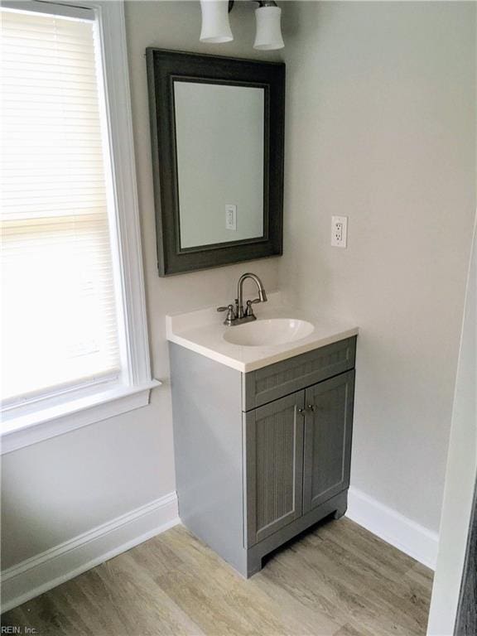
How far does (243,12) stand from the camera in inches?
82.0

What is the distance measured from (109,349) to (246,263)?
2.36ft

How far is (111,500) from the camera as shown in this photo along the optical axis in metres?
2.14

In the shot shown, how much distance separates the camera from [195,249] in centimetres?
213

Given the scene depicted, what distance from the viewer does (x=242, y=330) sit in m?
2.22

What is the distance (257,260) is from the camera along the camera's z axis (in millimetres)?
2371

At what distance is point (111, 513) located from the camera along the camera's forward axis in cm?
215

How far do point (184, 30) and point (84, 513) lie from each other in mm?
1879

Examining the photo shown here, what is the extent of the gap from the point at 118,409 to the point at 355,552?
1.14m

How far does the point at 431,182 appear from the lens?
71.9 inches

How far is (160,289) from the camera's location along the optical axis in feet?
6.88

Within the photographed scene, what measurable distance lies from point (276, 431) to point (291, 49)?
155 cm

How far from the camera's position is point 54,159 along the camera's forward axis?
175 centimetres

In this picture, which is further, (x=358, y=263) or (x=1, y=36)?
(x=358, y=263)

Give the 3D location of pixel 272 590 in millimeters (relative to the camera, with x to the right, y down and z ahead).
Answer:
(127, 1034, 1983)

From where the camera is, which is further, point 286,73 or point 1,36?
point 286,73

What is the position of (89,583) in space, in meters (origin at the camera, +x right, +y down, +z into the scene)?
(-0.58, 1.03, 2.03)

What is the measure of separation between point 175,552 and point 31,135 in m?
1.70

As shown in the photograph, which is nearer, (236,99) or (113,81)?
(113,81)

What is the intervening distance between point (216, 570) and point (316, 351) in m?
0.96

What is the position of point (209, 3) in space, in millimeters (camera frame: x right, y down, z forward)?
(-97, -1071, 1783)
